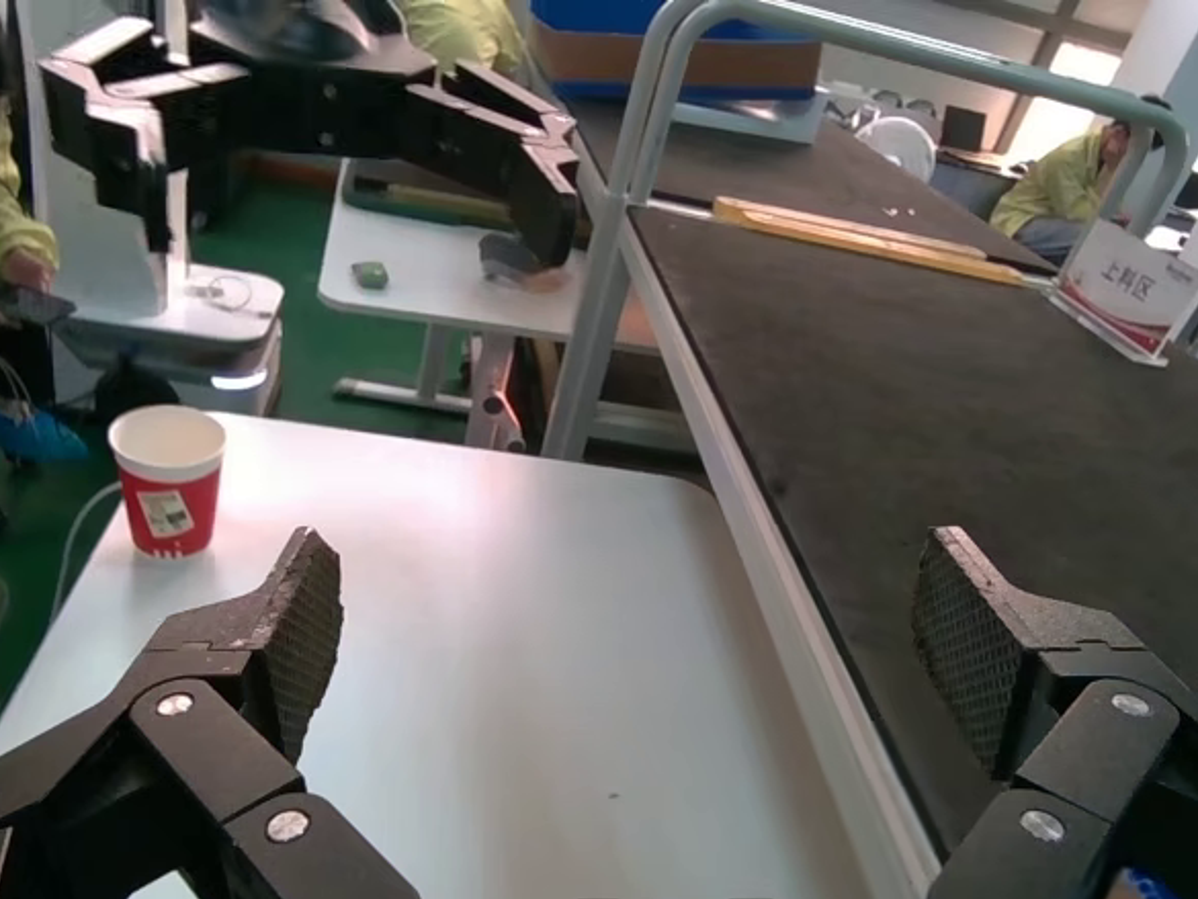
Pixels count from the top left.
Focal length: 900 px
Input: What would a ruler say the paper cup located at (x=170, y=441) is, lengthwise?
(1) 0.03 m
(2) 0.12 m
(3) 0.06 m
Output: 2
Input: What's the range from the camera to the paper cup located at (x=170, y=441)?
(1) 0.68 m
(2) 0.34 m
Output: 1
